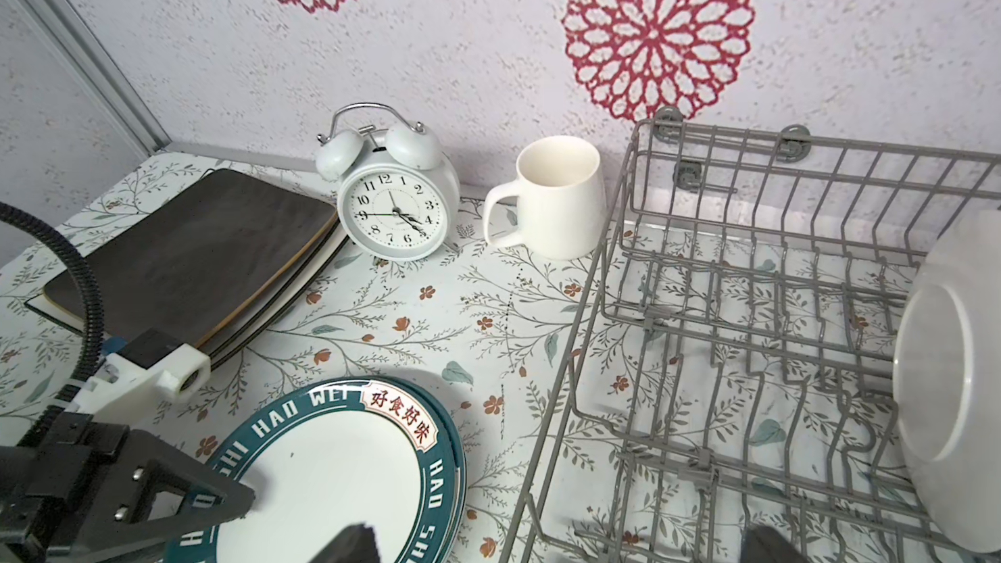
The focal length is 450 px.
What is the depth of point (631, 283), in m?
0.452
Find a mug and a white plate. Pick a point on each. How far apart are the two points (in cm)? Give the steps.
Mug: pixel (572, 204), depth ≈ 42.4 cm
White plate: pixel (982, 345), depth ≈ 23.9 cm
Offset across the image ≈ 23.5 cm
Depth offset = 42.4 − 23.9 = 18.5 cm
Distance = √(offset across the image² + depth offset²) = √(23.5² + 18.5²) = 29.9 cm
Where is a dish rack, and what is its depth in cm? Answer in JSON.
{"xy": [766, 243], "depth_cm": 47.8}
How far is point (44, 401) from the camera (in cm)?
40.5
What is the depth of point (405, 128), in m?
0.395
